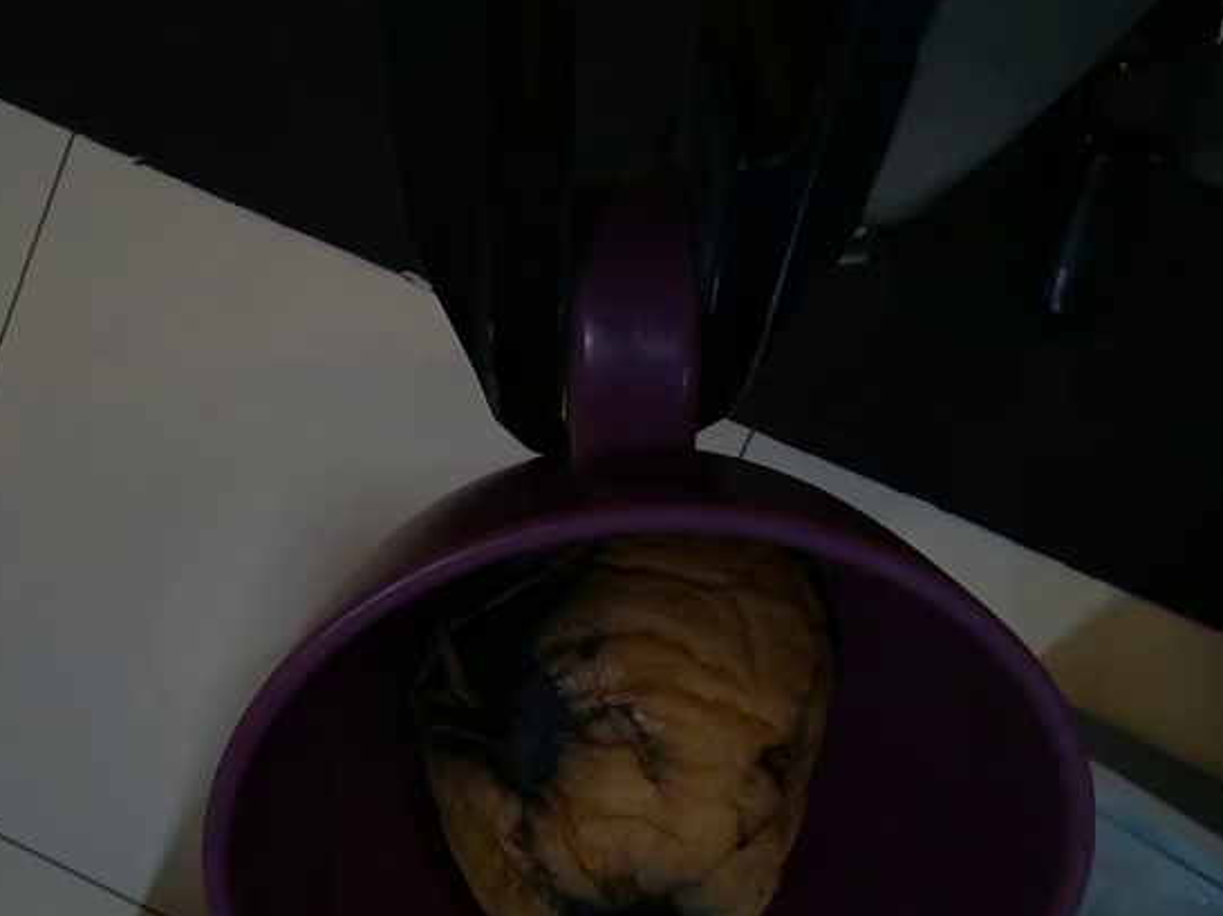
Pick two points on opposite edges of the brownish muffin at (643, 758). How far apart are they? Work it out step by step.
True span ≈ 5.9 cm
Edges: (439, 816), (825, 707)
Span in pixels = √((825 - 439)² + (816 - 707)²) = 401 px
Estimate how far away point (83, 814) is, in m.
0.69
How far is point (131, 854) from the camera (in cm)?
68.9
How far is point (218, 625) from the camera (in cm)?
67.1
